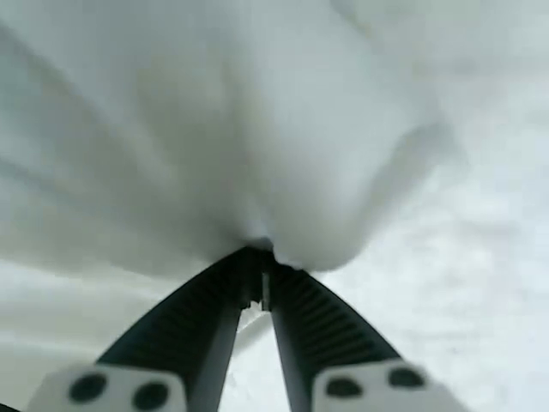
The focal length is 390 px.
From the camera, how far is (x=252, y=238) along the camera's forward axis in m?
0.134

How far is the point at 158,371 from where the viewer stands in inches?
3.18

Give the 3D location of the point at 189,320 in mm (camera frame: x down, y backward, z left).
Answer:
(29, -97, 23)

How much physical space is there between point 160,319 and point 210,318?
1.2cm

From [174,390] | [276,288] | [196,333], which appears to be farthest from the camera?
[276,288]

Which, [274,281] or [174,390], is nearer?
[174,390]

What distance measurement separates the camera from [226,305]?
0.344 feet

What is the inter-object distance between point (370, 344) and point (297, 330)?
0.018 metres

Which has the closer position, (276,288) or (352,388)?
(352,388)

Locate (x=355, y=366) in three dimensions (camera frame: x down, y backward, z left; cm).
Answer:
(3.3, -7.9, -1.5)

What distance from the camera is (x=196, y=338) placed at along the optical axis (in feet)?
0.298

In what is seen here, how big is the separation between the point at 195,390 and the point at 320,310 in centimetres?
3.9

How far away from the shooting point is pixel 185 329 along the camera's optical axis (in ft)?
0.307

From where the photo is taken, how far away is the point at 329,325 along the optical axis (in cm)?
9.7

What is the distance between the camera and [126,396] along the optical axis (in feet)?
0.231

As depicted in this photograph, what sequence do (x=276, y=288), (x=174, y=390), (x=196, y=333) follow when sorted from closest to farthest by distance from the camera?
(x=174, y=390)
(x=196, y=333)
(x=276, y=288)

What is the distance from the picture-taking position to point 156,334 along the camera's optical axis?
0.091m

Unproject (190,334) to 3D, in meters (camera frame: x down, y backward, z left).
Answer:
(0.030, -0.092, 0.022)

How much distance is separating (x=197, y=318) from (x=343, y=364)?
3.8 cm

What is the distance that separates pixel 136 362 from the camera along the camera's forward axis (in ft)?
0.270
